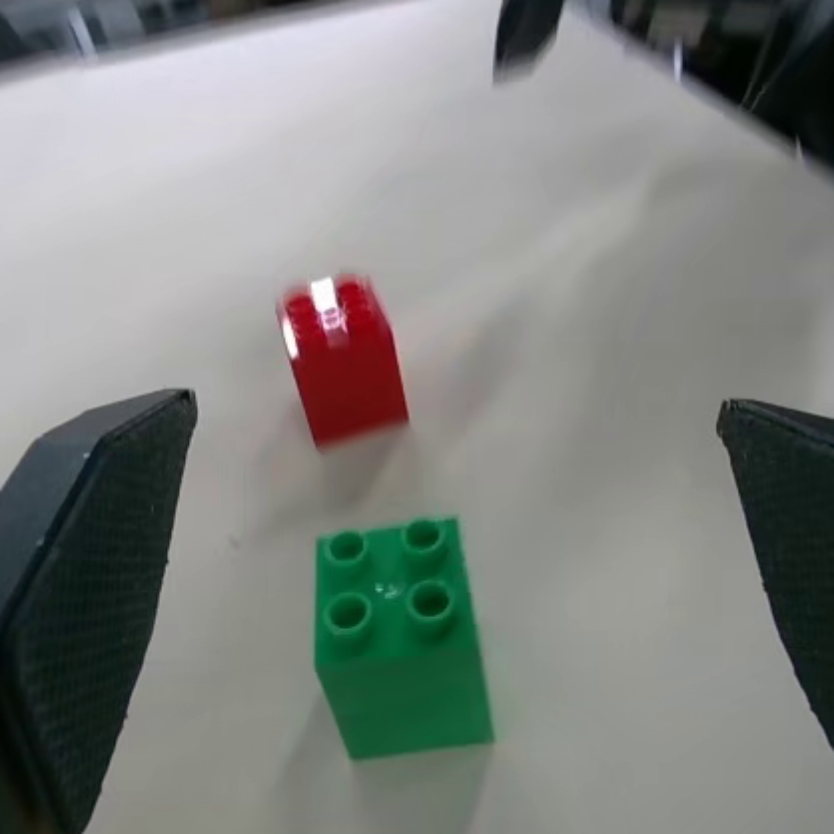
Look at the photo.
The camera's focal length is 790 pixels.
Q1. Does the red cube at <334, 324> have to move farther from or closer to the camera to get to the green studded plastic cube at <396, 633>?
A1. closer

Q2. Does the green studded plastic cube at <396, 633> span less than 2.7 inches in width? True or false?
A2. true

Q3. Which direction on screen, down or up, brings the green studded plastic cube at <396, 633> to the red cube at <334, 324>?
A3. up

